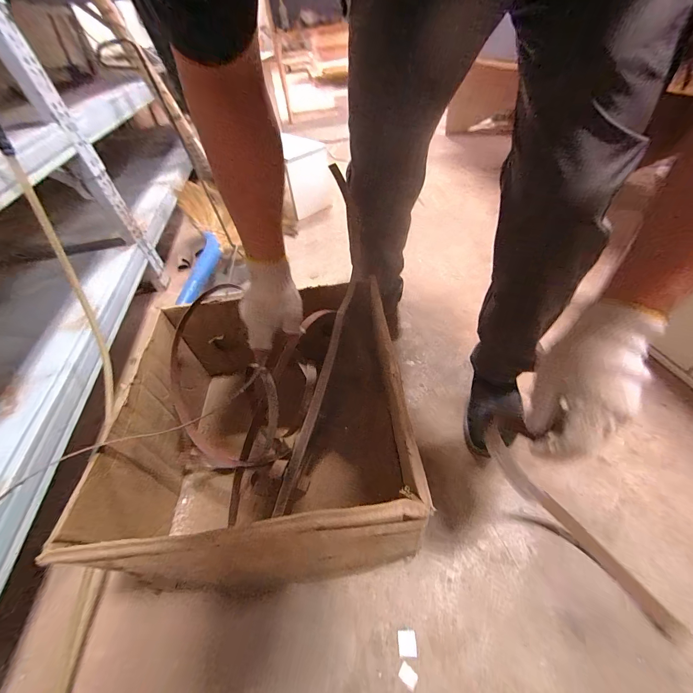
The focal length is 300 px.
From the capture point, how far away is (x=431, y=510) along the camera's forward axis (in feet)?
1.014

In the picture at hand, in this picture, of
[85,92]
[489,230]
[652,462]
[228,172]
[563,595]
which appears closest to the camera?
[228,172]

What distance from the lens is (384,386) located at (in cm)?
63.2

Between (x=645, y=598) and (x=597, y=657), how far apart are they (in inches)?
4.35

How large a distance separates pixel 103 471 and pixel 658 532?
2.597 feet

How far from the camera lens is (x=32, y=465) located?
46.9 centimetres

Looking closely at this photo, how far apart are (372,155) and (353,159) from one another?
1.19 inches

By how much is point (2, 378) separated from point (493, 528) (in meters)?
1.082

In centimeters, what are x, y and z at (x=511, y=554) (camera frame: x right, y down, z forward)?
(24.7, 31.2, 45.7)

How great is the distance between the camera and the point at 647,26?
0.830 feet

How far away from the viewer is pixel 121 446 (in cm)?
41.8

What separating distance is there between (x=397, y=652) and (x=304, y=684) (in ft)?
0.406

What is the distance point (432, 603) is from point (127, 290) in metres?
0.933

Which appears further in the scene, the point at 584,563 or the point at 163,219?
the point at 163,219

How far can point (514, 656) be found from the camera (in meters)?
0.383

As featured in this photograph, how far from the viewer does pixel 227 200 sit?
1.316 ft

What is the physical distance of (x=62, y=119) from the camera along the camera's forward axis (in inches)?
26.36

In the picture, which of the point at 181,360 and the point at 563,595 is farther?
the point at 181,360

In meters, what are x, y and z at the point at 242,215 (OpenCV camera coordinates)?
(-0.140, -0.176, 0.410)

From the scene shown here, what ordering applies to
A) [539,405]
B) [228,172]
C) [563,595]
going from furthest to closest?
[563,595], [228,172], [539,405]

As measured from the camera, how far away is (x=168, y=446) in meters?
0.528

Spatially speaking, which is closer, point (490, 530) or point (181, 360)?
point (490, 530)

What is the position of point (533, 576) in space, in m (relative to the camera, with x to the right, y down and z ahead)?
(0.268, 0.328, 0.436)
